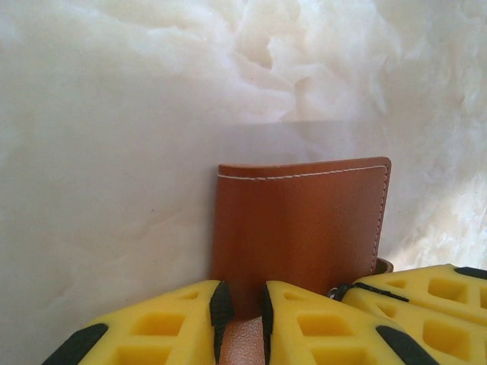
the card holder @ [300, 220] distance (gripper tips): 0.030m
